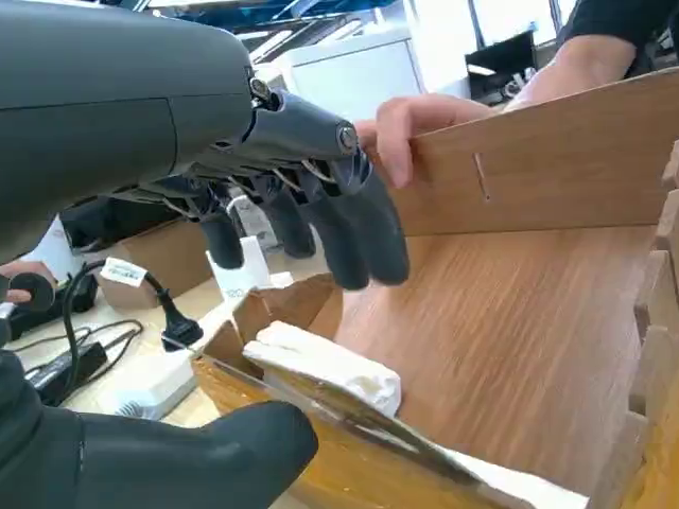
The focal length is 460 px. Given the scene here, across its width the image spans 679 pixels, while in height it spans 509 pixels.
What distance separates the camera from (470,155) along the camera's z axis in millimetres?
254

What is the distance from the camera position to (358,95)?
1.619 ft

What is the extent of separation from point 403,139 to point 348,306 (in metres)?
0.10

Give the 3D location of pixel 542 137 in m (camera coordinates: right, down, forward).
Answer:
(0.098, -0.057, 0.226)

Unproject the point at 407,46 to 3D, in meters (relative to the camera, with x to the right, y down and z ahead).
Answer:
(0.077, -0.239, 0.529)

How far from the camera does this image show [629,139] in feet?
0.67

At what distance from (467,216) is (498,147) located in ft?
0.15

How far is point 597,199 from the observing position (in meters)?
0.22

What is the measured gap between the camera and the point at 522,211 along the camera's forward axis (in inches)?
9.88

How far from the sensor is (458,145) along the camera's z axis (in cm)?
25.6

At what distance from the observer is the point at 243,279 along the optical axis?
42.3 cm

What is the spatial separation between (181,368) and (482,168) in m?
0.27

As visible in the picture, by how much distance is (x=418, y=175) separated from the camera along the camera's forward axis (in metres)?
0.28

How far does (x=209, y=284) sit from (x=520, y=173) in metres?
0.55

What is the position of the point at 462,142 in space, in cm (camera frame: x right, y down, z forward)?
(6.6, -6.1, 25.3)

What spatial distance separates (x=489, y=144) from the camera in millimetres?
244

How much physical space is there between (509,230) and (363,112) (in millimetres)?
284
